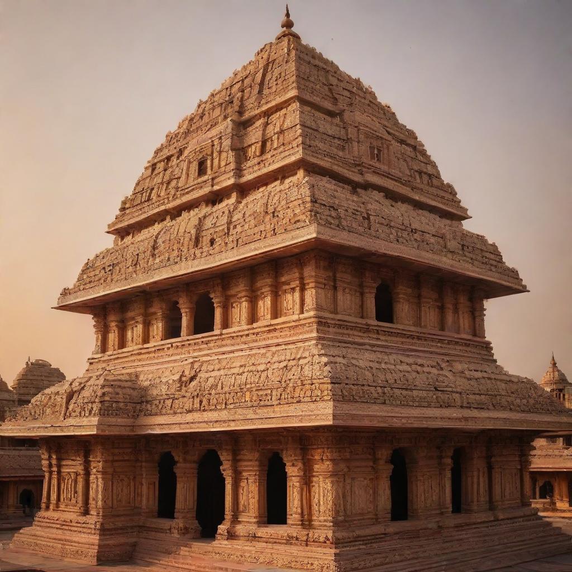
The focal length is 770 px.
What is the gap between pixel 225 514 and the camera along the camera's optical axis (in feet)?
54.6

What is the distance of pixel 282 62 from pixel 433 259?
24.0 ft

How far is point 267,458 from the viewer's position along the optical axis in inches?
658

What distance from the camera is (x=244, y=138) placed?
21391 millimetres

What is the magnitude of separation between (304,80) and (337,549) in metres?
12.4

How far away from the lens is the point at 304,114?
19.9 metres

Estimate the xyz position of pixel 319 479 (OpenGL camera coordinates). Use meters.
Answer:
(0.67, -3.84, -15.20)

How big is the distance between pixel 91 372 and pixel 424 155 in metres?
11.8

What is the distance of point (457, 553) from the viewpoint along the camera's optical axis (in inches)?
648

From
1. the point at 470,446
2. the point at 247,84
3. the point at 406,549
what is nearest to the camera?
the point at 406,549

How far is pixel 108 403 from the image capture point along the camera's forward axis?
18.1m

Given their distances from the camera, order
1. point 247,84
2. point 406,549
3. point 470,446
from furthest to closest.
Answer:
point 247,84 > point 470,446 > point 406,549

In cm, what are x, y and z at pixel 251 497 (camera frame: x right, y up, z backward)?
(-75, -452, -1641)

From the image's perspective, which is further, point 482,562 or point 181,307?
point 181,307

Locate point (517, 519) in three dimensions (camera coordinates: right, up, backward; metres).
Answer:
(5.76, -5.81, -19.08)

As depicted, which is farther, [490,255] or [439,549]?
[490,255]

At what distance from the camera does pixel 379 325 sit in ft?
59.7

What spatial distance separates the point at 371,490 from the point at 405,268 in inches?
232

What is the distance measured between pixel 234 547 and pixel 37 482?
16853 mm

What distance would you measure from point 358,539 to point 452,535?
3.08m

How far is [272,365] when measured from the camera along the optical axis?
53.0 feet

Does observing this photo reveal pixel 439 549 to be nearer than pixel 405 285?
Yes

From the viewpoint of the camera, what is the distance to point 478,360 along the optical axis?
2069 centimetres
